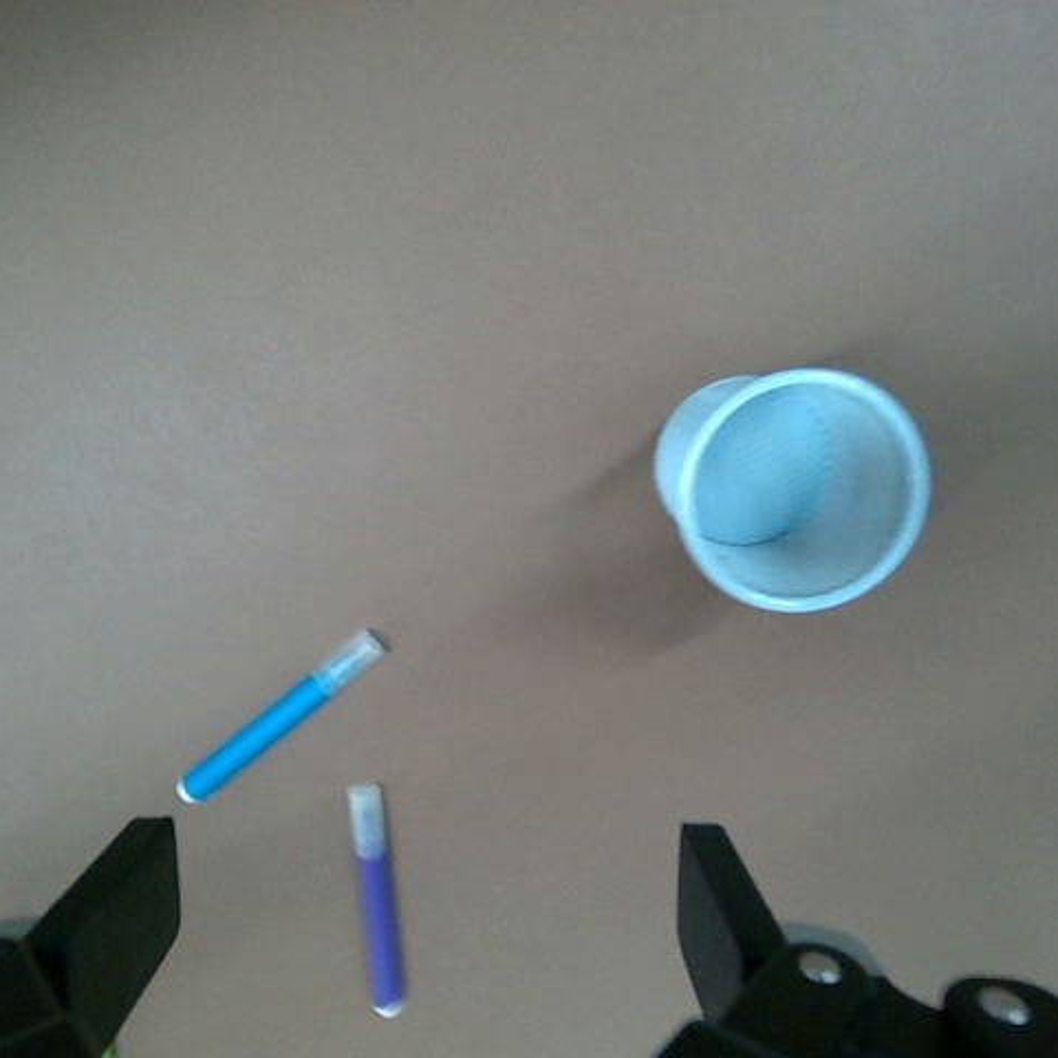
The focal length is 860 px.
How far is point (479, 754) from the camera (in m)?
0.444
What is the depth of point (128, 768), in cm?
45.5
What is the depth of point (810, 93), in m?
0.376
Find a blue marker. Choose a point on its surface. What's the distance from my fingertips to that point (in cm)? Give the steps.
Where the fingertips would meet: pixel (438, 842), depth ≈ 16.4 cm
Blue marker: pixel (364, 651), depth ≈ 43.1 cm
Ahead = object depth − fingertip depth = 43.1 − 16.4 = 26.7 cm
Right of the fingertips ≈ -5.5 cm
Down from the fingertips ≈ 0.0 cm
Distance = √(ahead² + right² + down²) = √(26.7² + (-5.5)² + 0.0²) = 27.3 cm
